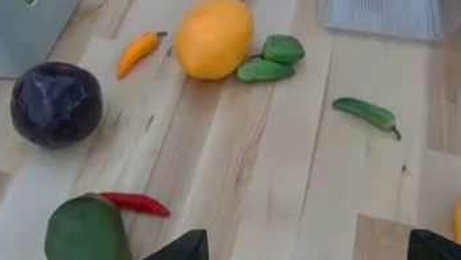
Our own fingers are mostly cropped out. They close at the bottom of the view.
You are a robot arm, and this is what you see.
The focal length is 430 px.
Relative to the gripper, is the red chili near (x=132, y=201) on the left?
yes
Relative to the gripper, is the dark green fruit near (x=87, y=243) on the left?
yes
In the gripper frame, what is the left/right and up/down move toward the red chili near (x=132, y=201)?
4.4 inches to the left and 2.6 inches down
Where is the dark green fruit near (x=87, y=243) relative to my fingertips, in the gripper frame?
4.9 inches to the left, 2.8 inches down and 5.3 inches forward
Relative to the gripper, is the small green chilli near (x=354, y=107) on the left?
no
